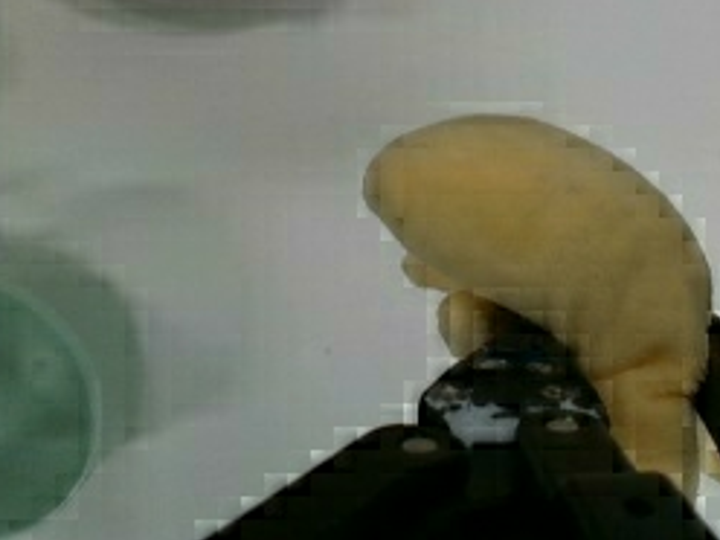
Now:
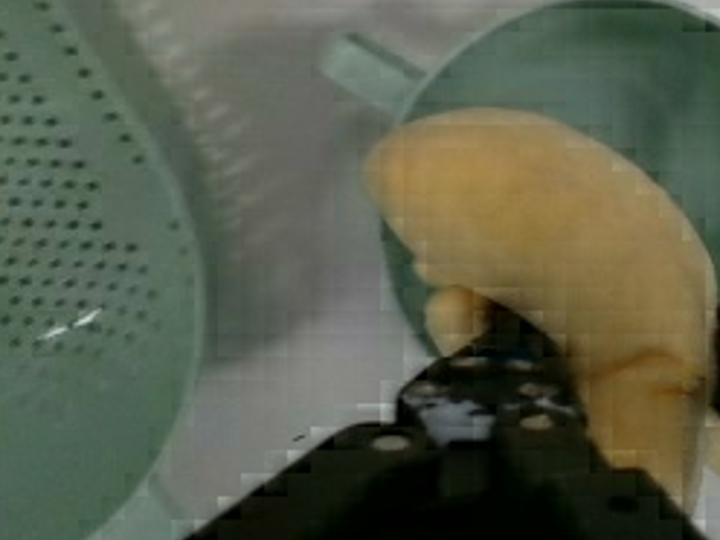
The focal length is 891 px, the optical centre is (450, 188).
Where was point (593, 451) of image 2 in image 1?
on the gripper
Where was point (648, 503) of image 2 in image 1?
on the gripper
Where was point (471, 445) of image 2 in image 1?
on the gripper
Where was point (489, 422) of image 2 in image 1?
on the gripper
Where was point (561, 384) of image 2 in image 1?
on the gripper
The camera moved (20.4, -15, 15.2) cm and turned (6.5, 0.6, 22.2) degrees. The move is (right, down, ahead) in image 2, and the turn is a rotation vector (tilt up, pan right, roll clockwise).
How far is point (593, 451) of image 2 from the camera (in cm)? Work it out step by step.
Same point in image 1: it moves with the camera, so can't triangulate
Depth by eye ≈ 10.3 cm
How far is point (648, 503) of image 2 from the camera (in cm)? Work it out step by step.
Same point in image 1: it moves with the camera, so can't triangulate
Depth by eye ≈ 8.6 cm
